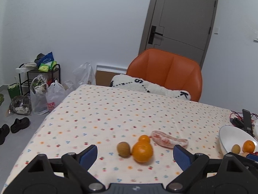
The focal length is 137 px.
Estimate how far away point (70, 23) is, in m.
1.280
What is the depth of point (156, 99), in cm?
49.8
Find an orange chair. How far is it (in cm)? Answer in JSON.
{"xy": [166, 72], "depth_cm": 84.4}
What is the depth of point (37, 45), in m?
1.352
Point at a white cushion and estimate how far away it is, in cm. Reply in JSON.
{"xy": [150, 86], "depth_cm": 77.6}
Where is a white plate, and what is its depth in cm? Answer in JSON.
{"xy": [228, 136], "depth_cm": 33.7}
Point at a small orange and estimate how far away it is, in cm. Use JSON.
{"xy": [143, 139], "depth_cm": 27.0}
